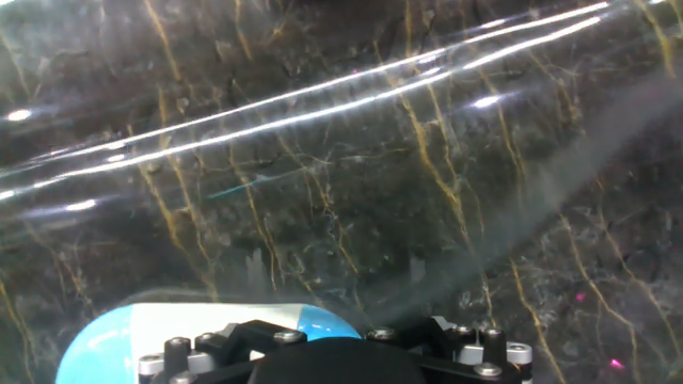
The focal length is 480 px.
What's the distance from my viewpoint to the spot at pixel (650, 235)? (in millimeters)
roughly 272 millimeters
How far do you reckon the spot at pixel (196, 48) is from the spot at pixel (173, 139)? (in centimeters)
roughly 5.1 centimeters
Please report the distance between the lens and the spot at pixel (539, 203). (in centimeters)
roughly 26.8 centimeters
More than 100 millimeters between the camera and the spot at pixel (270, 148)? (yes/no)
yes
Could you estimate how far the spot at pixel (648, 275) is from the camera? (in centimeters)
roughly 27.2 centimeters
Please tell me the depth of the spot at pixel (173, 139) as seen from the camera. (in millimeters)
roughly 265 millimeters
